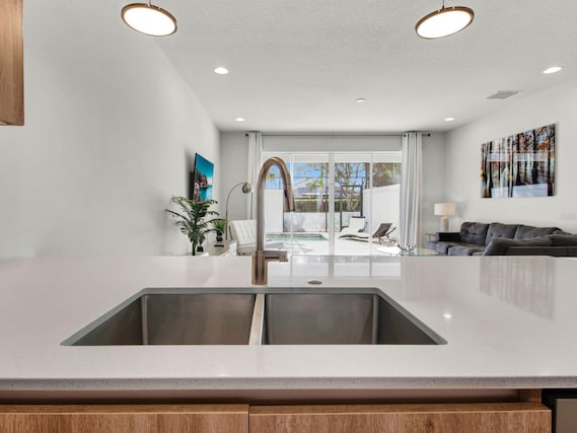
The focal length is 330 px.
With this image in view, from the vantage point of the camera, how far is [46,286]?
3.01 feet

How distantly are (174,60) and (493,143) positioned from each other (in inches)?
194

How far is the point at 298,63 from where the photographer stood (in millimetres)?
3410

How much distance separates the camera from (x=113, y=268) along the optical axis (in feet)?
3.94

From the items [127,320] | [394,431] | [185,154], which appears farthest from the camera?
[185,154]

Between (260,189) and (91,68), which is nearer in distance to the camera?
(260,189)

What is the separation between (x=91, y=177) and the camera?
1.96 m

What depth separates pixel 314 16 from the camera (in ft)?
8.51

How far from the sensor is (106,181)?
212cm

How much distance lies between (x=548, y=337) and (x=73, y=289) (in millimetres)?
1105

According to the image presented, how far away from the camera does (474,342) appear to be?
587 mm

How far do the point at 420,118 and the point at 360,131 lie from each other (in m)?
1.24

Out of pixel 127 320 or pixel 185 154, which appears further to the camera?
pixel 185 154

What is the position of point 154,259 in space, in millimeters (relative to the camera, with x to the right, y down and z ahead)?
(-596, 189, 1433)

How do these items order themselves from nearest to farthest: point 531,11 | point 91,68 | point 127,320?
point 127,320, point 91,68, point 531,11

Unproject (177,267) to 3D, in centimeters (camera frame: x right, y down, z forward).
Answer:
(-43, 20, 126)

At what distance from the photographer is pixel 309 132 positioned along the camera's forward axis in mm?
6606

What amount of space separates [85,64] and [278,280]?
182cm

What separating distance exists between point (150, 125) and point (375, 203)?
5074 mm

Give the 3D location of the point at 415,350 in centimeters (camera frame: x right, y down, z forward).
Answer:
(21, 22, 56)

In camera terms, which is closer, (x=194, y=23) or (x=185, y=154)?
(x=194, y=23)

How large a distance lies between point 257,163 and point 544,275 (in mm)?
5667

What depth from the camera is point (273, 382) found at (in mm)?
468
